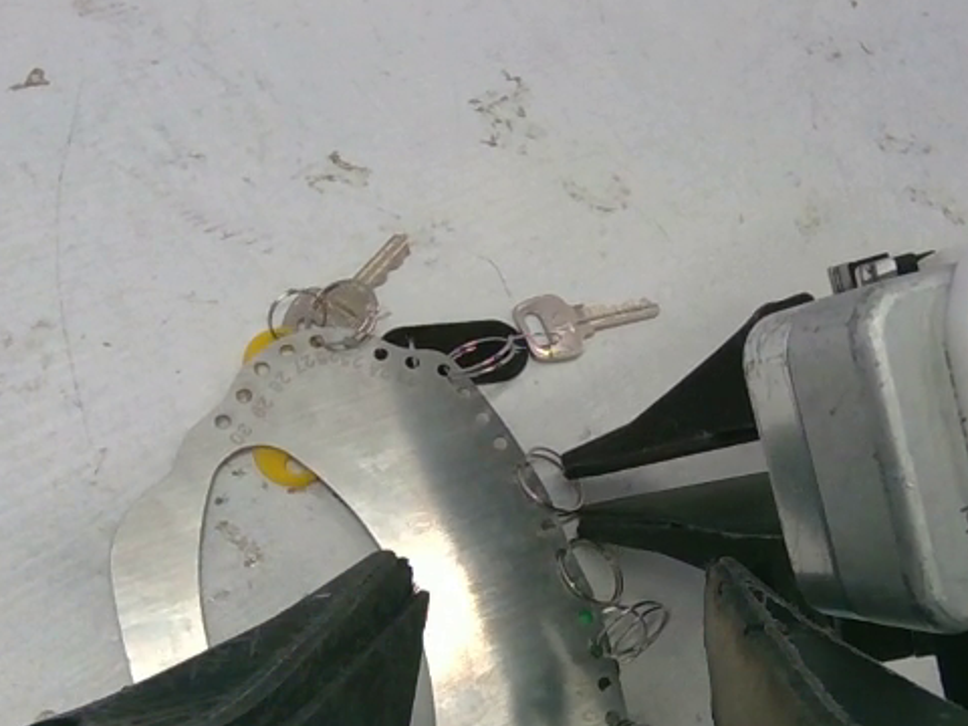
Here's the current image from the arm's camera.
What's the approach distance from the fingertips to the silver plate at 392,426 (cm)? It's 9 cm.
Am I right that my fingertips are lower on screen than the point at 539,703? No.
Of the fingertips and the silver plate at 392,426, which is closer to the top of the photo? The silver plate at 392,426 is closer to the top edge than the fingertips.
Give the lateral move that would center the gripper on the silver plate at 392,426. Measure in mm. Looks like 54 mm left.
